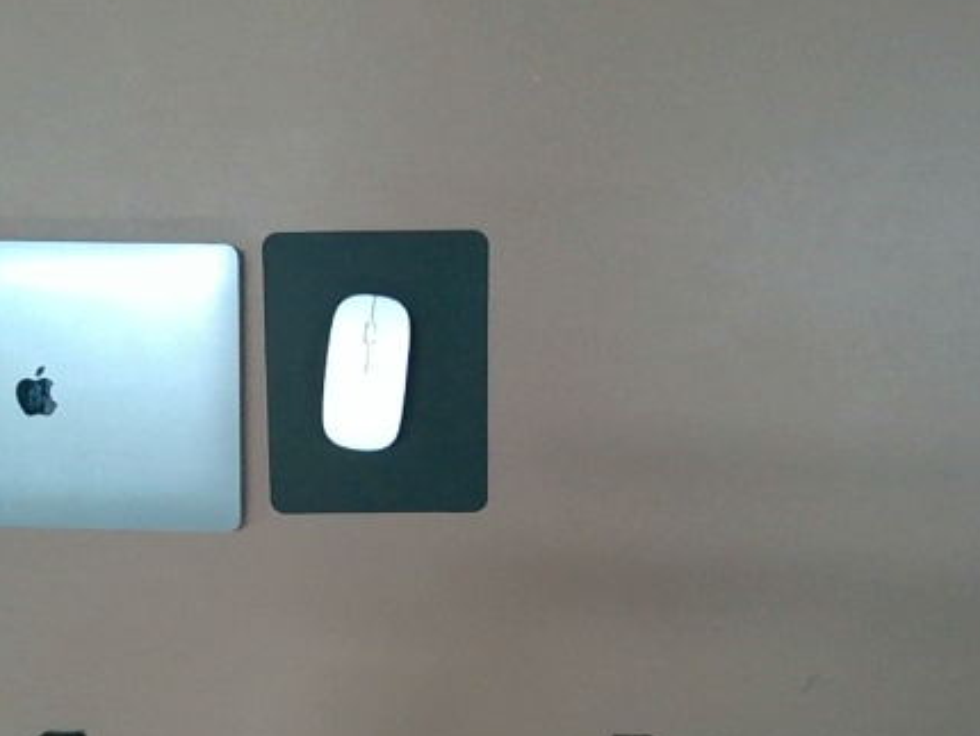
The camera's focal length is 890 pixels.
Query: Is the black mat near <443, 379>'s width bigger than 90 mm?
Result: yep
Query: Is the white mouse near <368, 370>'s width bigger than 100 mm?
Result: nope
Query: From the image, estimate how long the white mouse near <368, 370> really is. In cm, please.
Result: Probably 11.2 cm.
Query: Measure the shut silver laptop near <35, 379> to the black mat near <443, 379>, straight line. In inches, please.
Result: Roughly 11.8 in in a straight line.
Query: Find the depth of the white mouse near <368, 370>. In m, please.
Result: It's roughly 0.639 m from the lens.
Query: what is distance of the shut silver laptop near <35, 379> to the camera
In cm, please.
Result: 64.8 cm from the camera.
